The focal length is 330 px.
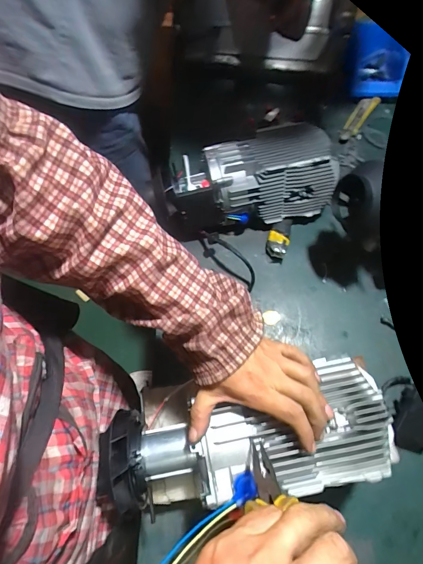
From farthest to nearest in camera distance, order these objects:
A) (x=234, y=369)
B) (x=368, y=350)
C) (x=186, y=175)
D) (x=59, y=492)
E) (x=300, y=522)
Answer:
(x=186, y=175), (x=368, y=350), (x=234, y=369), (x=59, y=492), (x=300, y=522)

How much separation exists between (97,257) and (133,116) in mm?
511

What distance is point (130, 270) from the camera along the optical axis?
285mm

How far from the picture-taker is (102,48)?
52.4 centimetres

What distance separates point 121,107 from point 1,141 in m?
0.458

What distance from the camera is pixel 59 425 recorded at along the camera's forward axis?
28.0 cm

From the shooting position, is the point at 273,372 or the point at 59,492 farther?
the point at 273,372

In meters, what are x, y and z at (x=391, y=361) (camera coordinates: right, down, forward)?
(0.283, 0.124, 0.514)

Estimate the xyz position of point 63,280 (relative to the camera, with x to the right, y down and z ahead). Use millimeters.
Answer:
(-132, -1, 292)

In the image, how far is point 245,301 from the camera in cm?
32.6

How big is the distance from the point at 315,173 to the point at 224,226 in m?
0.180

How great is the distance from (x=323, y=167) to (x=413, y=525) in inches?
20.81

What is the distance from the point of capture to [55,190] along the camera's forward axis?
0.244 meters

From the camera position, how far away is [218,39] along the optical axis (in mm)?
733

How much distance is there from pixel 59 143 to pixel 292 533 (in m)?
0.306

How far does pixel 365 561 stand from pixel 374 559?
0.013 m

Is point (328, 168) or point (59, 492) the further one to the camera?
point (328, 168)

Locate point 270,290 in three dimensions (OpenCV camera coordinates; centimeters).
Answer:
(10.6, 1.5, 58.5)

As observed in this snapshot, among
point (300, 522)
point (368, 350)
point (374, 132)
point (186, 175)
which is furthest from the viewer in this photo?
point (374, 132)

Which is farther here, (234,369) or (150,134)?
(150,134)

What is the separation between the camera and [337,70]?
2.445 feet

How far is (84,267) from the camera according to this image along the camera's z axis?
0.264 m

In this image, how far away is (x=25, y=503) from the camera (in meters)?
0.235
